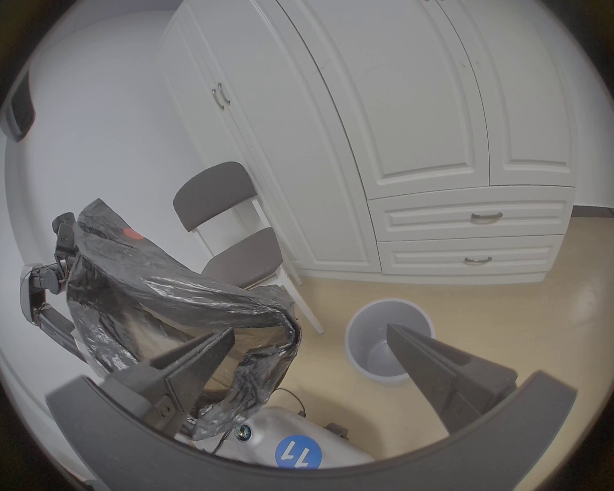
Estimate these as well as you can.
If I'm looking through this camera, how far away is point (320,325)? Report lengths in inches.
Answer:
I'd estimate 28.7 in.
Point (300,206) and point (277,225): which is further from the camera?
Answer:
Point (277,225) is more distant.
Is it the case that point (384,123) is closer to the camera than point (384,263)? (Y/N)
Answer:
Y
What's the straight distance from point (228,129) over to point (239,169)? Report lengths in inches.
Answer:
About 7.6 in.
